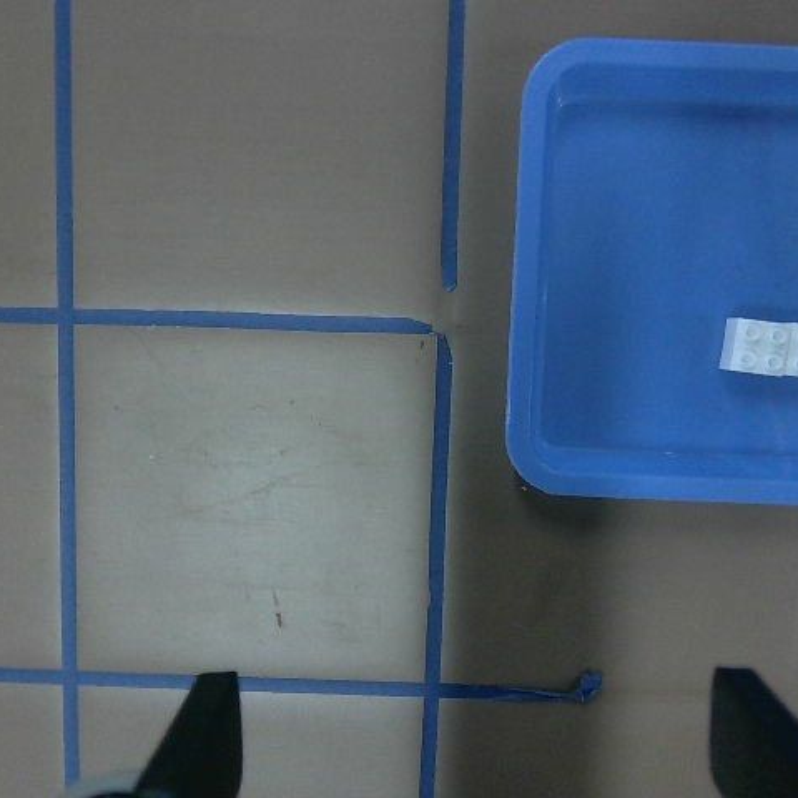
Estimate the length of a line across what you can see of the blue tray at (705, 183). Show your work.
Actual size ≈ 26.3 cm
Edge pixels: (725, 499), (742, 45)
Apparent size = √((742 − 725)² + (499 − 45)²) = 454 px
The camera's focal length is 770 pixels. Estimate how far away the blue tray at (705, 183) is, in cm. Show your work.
Distance from the camera = focal length × actual size ÷ apparent size = 770 × 26.3 ÷ 454 = 44.6 cm
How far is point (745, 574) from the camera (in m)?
0.500
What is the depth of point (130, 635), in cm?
50.8
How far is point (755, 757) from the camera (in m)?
0.126
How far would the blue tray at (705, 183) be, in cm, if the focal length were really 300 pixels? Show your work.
Distance from the camera = focal length × actual size ÷ apparent size = 300 × 26.3 ÷ 454 = 17.4 cm
